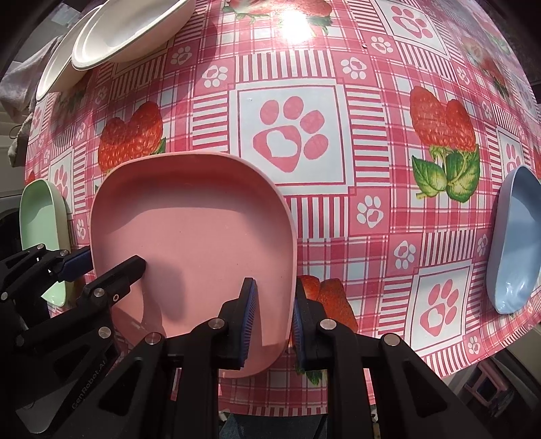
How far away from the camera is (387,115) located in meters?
0.162

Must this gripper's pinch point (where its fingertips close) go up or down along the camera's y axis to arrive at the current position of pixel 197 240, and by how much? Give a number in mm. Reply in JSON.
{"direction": "up", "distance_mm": 28}

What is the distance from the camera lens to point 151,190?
14.2 cm

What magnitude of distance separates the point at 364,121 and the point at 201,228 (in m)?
0.175

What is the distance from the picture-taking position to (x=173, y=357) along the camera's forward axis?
0.070 metres

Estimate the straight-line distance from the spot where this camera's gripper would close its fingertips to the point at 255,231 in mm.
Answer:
38

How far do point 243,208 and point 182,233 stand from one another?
0.051 m

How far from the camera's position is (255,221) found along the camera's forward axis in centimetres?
13.7

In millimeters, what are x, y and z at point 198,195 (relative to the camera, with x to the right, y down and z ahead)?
(-52, -25, 140)

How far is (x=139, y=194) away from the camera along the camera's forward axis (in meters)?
0.142

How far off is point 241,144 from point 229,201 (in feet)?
0.244

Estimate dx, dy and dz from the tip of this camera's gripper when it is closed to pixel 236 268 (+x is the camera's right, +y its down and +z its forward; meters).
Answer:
(-0.026, -0.010, 0.012)

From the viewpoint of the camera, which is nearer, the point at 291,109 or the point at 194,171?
the point at 194,171

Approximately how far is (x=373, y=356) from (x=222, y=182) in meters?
0.132

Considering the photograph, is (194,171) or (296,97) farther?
(296,97)

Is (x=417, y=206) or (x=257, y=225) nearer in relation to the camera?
(x=257, y=225)

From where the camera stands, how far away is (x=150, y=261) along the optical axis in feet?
0.476

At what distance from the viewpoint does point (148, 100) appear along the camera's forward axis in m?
0.177

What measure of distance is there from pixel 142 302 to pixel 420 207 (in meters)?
0.286

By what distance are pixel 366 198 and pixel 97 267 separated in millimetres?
261

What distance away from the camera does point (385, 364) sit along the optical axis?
61 millimetres

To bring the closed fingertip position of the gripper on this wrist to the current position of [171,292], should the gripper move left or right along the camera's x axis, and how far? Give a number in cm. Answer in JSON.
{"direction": "left", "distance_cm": 8.1}

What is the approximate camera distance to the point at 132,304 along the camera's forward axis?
0.149 metres

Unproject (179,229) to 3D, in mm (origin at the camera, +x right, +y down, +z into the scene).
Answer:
(-69, 0, 145)

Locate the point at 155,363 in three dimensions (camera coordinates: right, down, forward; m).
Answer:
(-0.047, 0.054, 0.062)
